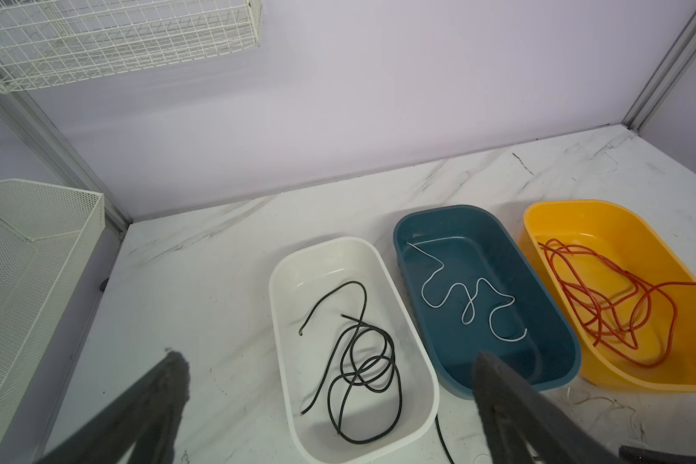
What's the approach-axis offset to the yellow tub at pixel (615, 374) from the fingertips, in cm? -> Roughly 12.6 cm.
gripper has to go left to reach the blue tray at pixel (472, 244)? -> no
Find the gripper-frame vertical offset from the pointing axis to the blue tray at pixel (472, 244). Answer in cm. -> The TCP, moving up or down in gripper coordinates to center on the blue tray at pixel (472, 244), needs to go 17.7 cm down.
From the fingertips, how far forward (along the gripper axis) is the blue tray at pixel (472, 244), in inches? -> It's 13.2 in.
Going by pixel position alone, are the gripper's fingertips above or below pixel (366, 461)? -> In the image, the gripper's fingertips are above pixel (366, 461).
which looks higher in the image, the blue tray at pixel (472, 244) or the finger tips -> In the image, the blue tray at pixel (472, 244) appears higher than the finger tips.
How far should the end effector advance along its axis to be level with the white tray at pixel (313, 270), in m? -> 0.302 m from the fingertips.
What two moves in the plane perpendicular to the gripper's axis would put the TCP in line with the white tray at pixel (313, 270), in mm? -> It's 27 mm to the left and 199 mm down in the gripper's frame.
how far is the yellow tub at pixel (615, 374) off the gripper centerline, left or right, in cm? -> Should be 29.5 cm to the right.
